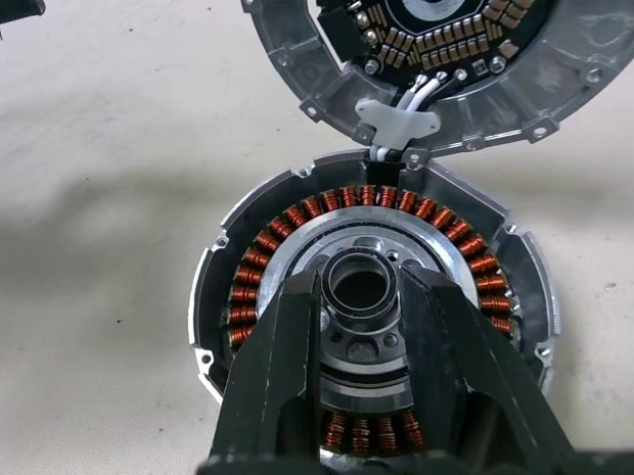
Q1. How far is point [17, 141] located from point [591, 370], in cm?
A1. approximately 25.1 centimeters

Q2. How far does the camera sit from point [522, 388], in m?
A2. approximately 0.061 meters

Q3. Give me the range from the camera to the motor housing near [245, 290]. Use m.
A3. approximately 0.116 meters

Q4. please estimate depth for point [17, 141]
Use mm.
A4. approximately 188 millimeters

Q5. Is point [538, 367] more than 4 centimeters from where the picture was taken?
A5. yes

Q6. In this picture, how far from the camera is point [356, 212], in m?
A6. approximately 0.123 meters

